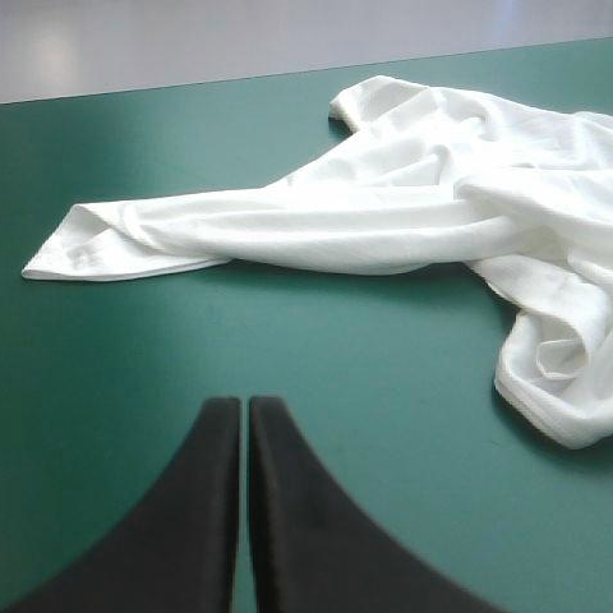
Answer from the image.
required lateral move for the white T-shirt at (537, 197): right
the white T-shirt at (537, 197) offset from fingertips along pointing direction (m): 0.287
